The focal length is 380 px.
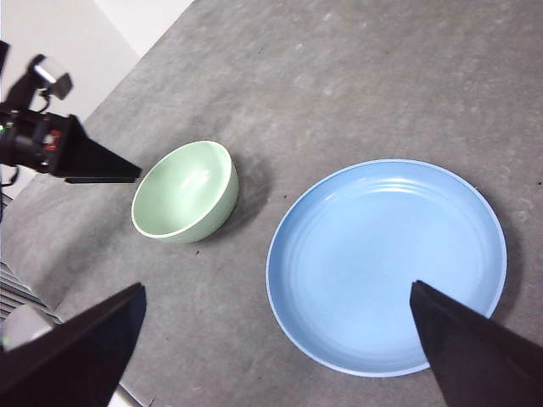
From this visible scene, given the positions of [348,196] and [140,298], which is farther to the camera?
[348,196]

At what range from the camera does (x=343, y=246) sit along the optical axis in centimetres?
36.8

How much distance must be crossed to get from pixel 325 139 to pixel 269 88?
0.532 feet

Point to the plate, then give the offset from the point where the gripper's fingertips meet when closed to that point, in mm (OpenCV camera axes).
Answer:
(387, 264), offset (96, 26, 218)

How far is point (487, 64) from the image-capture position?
0.424 m

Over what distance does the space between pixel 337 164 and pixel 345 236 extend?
0.327ft

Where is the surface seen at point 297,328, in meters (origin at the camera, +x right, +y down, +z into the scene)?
(0.016, 0.109, 0.330)

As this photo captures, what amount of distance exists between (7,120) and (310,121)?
331mm

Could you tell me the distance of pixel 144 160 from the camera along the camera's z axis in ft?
2.000

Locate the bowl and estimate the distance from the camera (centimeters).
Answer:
(184, 191), 51.1 centimeters

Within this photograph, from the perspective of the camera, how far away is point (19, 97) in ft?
1.308

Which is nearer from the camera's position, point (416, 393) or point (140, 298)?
point (140, 298)

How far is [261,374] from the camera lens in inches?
13.24

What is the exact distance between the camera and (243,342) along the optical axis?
36.1 centimetres

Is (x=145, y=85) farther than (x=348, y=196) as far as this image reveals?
Yes

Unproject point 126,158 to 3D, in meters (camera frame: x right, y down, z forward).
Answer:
(-0.251, -0.073, 0.637)

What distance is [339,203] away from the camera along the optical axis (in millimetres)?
391

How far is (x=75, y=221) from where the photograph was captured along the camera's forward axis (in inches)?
23.42

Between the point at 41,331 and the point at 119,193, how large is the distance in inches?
8.39
